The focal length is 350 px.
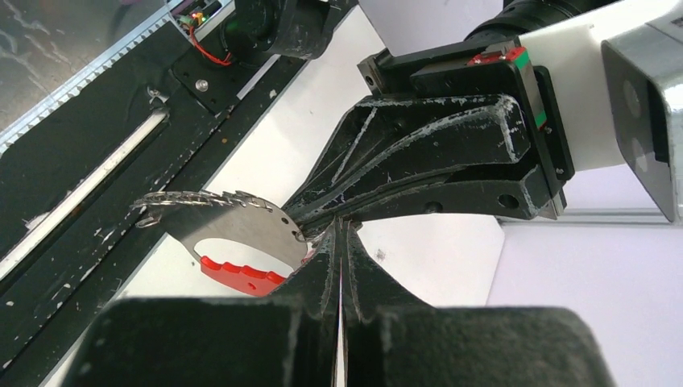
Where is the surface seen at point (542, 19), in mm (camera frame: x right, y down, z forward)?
(91, -80, 159)

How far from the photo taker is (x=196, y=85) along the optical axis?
403 mm

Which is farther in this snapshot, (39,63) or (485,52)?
(39,63)

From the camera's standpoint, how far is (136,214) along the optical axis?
1.181 ft

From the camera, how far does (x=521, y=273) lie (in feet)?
2.789

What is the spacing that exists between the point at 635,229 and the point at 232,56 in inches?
34.44

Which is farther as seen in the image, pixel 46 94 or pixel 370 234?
pixel 370 234

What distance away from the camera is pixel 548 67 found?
12.0 cm

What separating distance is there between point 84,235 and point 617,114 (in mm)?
407

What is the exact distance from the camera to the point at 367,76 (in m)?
0.186

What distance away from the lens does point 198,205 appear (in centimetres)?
21.9

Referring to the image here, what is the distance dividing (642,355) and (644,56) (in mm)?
763

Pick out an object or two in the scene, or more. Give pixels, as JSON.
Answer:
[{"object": "keyring", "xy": [239, 226]}]

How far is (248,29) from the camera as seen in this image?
0.354m

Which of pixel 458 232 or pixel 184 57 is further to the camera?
pixel 458 232

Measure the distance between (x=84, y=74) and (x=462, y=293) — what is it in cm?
76.8

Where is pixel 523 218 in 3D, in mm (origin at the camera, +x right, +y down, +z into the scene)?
(70, 9, 134)

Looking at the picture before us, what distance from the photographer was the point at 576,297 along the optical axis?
2.424 feet
